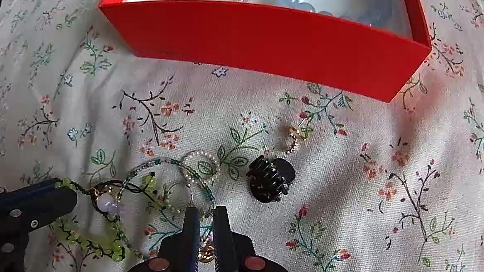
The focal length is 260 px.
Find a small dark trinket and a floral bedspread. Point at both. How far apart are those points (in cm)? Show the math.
Small dark trinket: pixel (271, 180), depth ≈ 12.1 cm
Floral bedspread: pixel (412, 200), depth ≈ 10.6 cm
Difference in the image plane ≈ 8.3 cm
Depth difference = 12.1 - 10.6 = 1.5 cm
Straight-line distance = √(difference in the image plane² + depth difference²) = √(8.3² + 1.5²) = 8.4 cm
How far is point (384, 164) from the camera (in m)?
0.114
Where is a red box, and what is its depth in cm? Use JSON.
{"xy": [356, 58], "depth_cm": 10.4}
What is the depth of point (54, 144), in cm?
17.3
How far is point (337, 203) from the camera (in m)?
0.118
